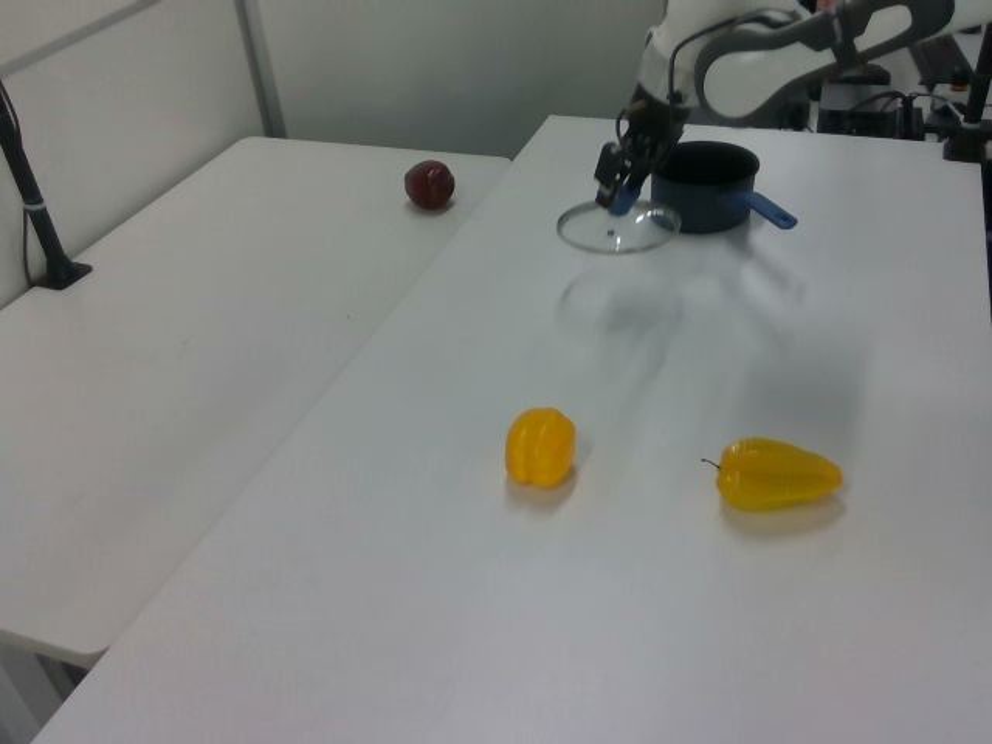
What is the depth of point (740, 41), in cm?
96.3
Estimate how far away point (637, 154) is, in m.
1.196
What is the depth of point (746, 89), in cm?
96.7
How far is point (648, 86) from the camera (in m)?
1.118
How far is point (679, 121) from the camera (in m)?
1.150
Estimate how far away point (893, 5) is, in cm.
88.4
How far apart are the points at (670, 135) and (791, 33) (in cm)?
24.3
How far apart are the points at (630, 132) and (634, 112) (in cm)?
2.6
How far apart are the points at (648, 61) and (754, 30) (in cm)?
16.1
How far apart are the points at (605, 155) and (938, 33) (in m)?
0.403
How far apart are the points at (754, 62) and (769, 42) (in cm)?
2.3
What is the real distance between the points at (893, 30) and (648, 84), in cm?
29.7
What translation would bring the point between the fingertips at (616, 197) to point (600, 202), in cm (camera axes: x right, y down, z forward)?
-2.4, 1.2, -3.2
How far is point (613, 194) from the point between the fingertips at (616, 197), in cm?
4.5
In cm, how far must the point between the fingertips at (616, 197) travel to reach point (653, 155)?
8.1
